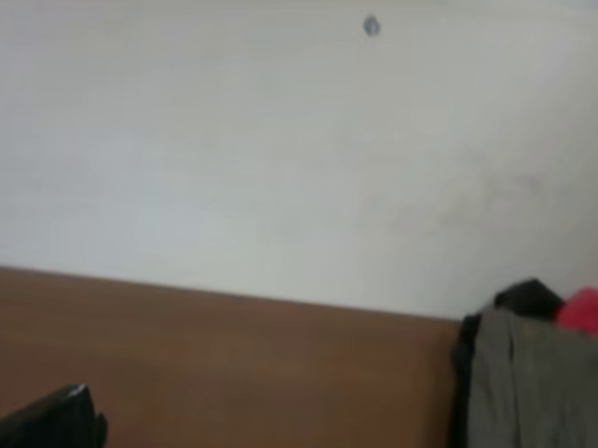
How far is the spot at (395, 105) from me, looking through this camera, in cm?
It's roughly 58.4 cm from the lens.
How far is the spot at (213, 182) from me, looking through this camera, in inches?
Close to 25.6 in.
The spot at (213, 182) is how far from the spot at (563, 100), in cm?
About 40.1 cm apart.
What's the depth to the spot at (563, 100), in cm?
55.4 cm from the camera.
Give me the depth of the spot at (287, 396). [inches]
Approximately 20.9 in.
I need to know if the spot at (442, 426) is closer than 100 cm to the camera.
yes
